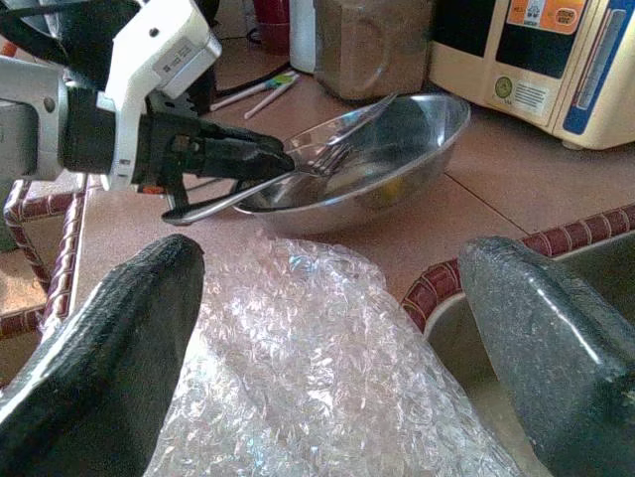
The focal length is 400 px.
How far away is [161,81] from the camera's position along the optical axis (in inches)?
8.47

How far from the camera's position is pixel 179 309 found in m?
0.081

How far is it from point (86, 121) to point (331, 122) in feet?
0.603

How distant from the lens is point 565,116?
0.330 meters

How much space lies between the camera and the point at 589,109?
31.2 centimetres

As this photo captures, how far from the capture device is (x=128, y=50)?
214mm

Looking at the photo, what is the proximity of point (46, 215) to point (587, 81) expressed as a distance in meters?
0.446

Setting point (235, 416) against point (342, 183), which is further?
point (342, 183)

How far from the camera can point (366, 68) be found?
434mm

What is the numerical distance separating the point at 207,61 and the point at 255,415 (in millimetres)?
185

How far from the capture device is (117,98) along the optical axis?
0.701 ft

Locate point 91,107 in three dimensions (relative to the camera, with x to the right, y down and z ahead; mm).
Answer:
(-118, -66, 208)

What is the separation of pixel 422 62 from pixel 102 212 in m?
0.364

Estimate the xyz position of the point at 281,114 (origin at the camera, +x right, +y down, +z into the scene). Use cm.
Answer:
(-4.0, -13.6, 45.4)

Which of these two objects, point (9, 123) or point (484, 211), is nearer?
point (9, 123)

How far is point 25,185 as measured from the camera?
1.131 feet

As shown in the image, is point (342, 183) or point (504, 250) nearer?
point (504, 250)
